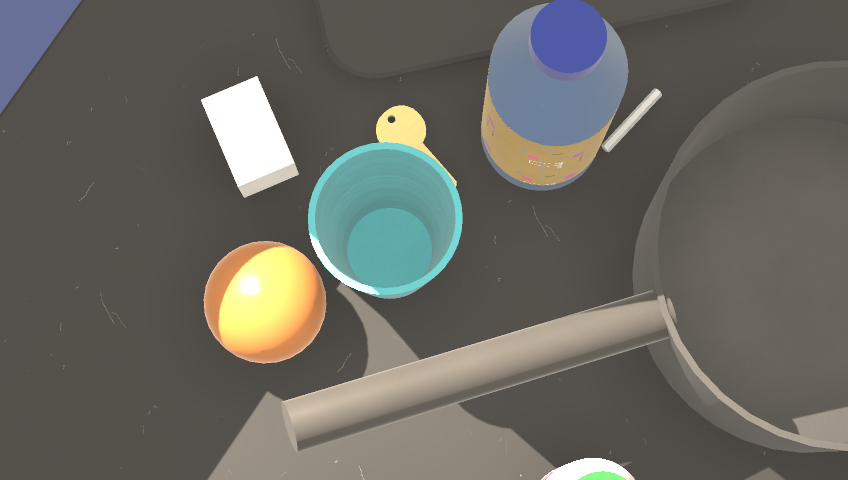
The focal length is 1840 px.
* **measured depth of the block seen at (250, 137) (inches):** 34
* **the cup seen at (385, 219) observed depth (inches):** 35
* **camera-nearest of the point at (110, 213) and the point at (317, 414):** point at (317, 414)
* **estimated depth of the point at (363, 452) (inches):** 34
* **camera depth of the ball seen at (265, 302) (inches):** 33
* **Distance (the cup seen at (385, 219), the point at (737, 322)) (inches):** 7
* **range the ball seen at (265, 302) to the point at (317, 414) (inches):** 4
